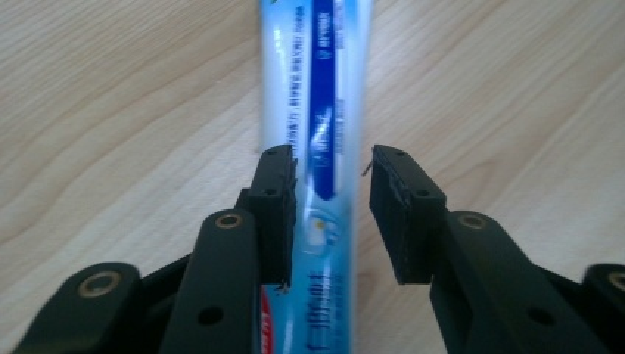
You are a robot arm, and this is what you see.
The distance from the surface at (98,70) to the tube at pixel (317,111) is 10.6 cm.
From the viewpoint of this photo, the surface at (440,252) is 7.8 cm away.
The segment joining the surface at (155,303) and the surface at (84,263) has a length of 9.5 cm.
